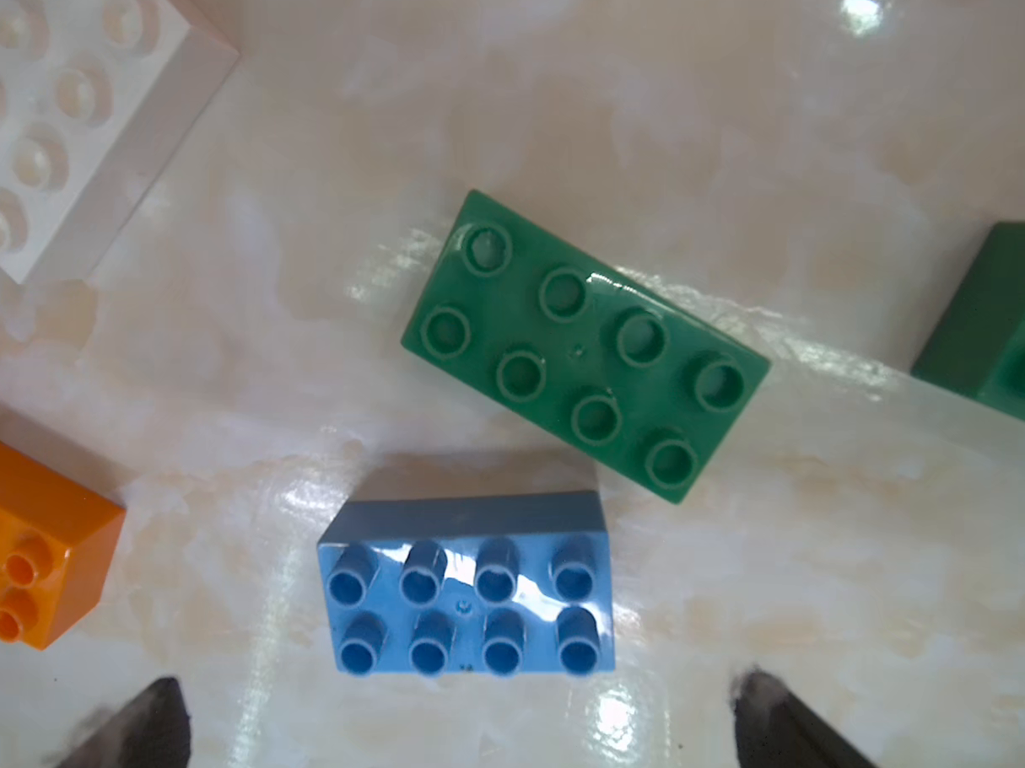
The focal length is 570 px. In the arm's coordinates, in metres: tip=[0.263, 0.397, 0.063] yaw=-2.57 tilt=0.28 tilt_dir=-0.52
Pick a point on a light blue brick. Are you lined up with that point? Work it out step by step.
Light blue brick: pixel (465, 591)
Going straight down, the gripper lands at: (475, 611)
Error right in the image ~ -0.002 m
Error up in the image ~ 0.005 m
Image right, in the arm's axes = (cos(yaw), sin(yaw)) = (cos(-2.57), sin(-2.57)) = (-0.841, -0.541)
Image up, in the arm's axes = (-sin(yaw), cos(yaw)) = (0.541, -0.841)
Move = error right * image right + error up * image up = -0.002 * (-0.841, -0.541) + 0.005 * (0.541, -0.841) = (0.004, -0.003) m
New position = tip + move = (0.263, 0.397) + (0.004, -0.003) = (0.267, 0.394) m
Length of the move = sqrt(0.004**2 + (-0.003)**2) = 0.005 m
Lined up (within 0.02 m)? 0.005 < 0.02, so yes
